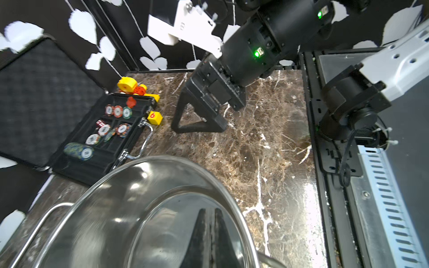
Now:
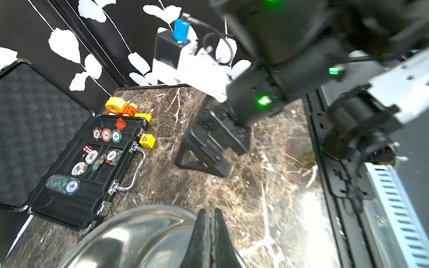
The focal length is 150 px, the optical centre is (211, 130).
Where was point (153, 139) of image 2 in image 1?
[160, 117]
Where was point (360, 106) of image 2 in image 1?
[351, 85]
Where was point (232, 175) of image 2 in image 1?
[231, 150]
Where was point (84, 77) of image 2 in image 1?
[99, 57]
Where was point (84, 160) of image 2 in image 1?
[97, 132]
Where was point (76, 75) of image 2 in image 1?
[91, 55]
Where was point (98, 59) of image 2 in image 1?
[112, 42]
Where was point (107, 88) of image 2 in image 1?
[119, 70]
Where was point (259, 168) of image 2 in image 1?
[256, 146]
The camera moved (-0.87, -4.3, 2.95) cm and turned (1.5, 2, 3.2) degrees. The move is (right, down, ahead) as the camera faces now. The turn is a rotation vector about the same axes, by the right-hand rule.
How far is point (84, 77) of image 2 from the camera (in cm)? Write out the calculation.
In image 1: (99, 57)
Lens distortion: small, but non-square pixels can throw off triangulation
Depth by eye: about 54.6 cm
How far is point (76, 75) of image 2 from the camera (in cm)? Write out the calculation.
In image 1: (91, 55)
Lens distortion: small, but non-square pixels can throw off triangulation
Depth by eye: about 52.0 cm
